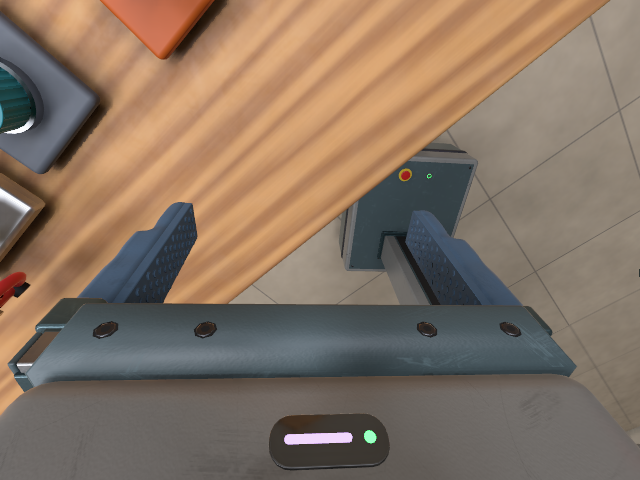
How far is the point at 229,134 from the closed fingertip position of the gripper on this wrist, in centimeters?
40.9

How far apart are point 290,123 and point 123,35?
255 millimetres

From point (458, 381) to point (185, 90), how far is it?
0.54m

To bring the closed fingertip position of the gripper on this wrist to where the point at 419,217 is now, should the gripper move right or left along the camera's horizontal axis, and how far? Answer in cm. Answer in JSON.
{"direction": "right", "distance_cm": 5.7}

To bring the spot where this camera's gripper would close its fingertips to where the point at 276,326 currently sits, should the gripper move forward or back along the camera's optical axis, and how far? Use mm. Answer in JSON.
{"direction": "back", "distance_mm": 93}

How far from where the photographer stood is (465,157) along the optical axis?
113.8 cm

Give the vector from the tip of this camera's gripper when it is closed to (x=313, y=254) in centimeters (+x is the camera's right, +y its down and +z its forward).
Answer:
(-2.6, 8.3, 144.0)

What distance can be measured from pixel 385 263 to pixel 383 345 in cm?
119.0

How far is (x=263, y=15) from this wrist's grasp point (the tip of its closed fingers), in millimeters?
411

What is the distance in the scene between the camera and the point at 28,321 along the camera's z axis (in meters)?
0.69

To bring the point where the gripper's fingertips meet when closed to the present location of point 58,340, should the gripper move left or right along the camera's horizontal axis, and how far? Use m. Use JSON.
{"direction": "left", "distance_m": 0.046}

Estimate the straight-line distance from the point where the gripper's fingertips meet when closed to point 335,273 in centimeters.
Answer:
152.6

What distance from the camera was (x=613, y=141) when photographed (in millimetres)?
1393

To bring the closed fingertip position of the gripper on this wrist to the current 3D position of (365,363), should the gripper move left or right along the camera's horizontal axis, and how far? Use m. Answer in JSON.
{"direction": "right", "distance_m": 0.017}

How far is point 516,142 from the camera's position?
4.486 ft

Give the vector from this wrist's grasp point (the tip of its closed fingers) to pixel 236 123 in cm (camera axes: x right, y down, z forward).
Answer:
(-12.7, -17.9, 33.9)

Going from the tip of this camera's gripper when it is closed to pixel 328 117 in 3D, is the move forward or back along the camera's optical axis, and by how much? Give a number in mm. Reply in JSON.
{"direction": "forward", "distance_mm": 343}

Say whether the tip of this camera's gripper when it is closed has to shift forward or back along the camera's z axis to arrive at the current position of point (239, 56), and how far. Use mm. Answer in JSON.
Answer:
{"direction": "forward", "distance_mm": 292}

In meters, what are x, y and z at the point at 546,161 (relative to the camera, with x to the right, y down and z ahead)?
(1.031, -0.357, 1.422)

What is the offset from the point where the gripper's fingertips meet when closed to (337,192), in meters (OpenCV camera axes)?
(0.040, -0.079, 0.412)
